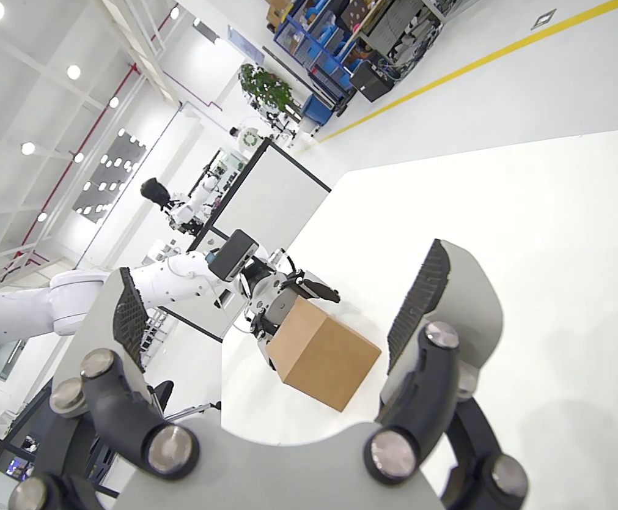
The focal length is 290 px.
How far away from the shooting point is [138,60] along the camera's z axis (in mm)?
4470

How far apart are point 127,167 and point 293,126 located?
120.00 inches

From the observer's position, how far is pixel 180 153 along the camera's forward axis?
16.543ft

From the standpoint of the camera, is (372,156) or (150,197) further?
(372,156)

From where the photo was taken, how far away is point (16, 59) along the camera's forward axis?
112.64 inches

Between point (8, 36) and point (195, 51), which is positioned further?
point (195, 51)

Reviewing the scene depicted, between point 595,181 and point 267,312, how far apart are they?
37.2cm

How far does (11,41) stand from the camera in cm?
266.7

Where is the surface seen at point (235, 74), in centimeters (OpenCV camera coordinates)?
(-135.5, -327.7, 505.9)

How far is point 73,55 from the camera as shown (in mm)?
3560

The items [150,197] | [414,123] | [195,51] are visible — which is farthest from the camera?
[195,51]

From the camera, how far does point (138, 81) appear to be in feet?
15.767

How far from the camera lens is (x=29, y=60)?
2980mm

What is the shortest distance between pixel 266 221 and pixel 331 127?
152.70 inches

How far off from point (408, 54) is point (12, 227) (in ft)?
21.484

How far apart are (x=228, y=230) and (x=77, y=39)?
4.674 meters

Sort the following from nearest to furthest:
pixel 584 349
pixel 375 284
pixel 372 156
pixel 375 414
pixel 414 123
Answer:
pixel 584 349
pixel 375 414
pixel 375 284
pixel 414 123
pixel 372 156

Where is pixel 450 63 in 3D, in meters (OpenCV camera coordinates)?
(1.225, -1.666, 2.487)

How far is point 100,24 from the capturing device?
3605 millimetres

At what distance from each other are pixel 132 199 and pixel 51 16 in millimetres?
2680

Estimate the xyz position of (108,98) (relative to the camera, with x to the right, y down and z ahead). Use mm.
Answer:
(-3602, -2818, 4814)

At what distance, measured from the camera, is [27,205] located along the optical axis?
4471mm

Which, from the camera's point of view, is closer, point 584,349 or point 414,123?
point 584,349
